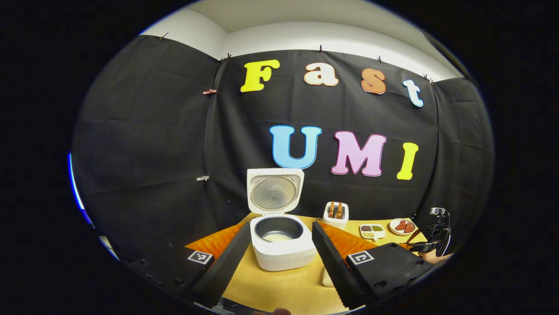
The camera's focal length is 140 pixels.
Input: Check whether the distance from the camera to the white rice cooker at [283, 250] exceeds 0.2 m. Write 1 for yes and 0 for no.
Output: 1
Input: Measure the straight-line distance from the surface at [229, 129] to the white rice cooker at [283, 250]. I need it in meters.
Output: Approximately 0.894 m
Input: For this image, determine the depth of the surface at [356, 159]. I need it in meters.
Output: Approximately 0.797 m
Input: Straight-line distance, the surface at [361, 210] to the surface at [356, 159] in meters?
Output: Approximately 0.405 m
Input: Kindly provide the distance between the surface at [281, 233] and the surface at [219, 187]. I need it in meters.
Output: Approximately 0.635 m
